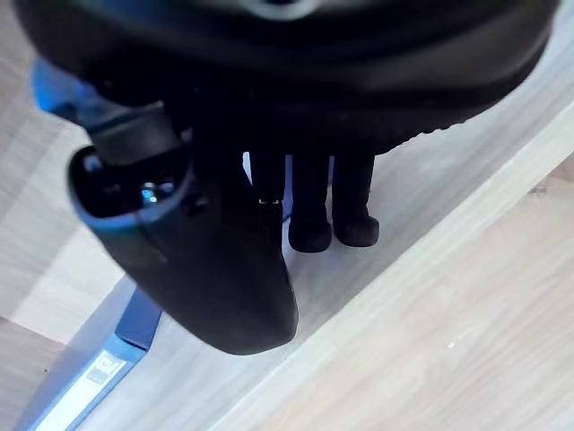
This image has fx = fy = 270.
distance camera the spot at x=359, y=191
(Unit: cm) 10.6 centimetres.
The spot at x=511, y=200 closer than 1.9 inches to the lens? No.
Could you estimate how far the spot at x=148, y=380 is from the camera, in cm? 20.7 centimetres.
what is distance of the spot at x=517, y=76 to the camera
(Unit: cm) 5.6 centimetres.
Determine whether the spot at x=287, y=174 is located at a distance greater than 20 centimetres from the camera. No.
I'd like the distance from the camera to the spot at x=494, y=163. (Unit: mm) 93 millimetres.
